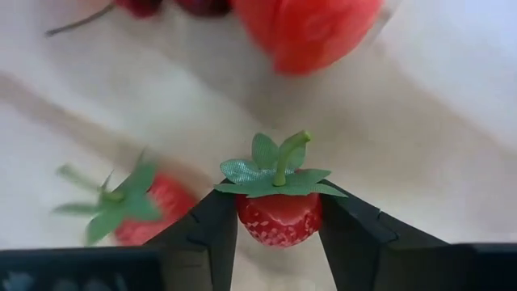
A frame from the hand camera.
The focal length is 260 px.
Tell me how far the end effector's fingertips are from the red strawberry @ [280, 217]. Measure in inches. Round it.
1
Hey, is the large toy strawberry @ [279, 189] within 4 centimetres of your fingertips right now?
Yes
